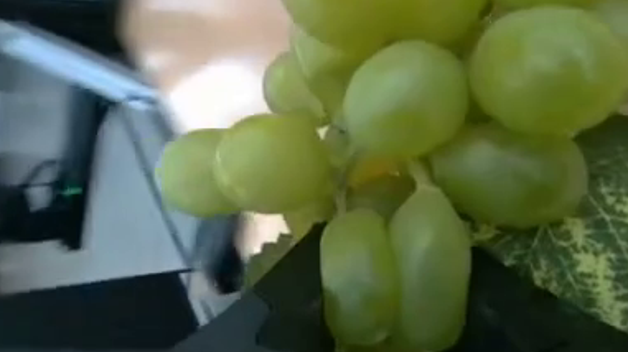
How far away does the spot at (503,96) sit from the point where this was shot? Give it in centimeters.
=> The camera is 7.5 cm from the spot at (503,96).
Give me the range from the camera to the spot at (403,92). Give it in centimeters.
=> Depth: 7.5 cm.
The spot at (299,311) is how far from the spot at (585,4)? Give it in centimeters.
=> Best guess: 6.3 cm.
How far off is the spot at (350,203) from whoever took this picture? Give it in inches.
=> Somewhere near 3.5 in.
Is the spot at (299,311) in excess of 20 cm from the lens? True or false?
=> false
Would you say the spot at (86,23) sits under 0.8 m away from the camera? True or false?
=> true
